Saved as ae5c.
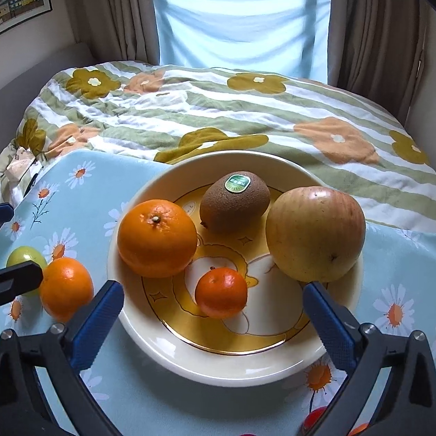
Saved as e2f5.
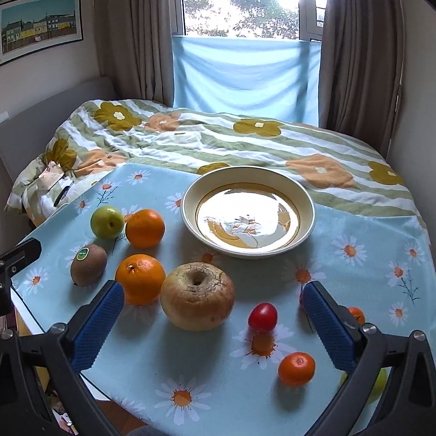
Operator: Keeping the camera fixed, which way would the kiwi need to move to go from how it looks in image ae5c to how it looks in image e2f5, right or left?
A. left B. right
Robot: A
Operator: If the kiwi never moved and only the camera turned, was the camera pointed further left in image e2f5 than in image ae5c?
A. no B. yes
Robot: A
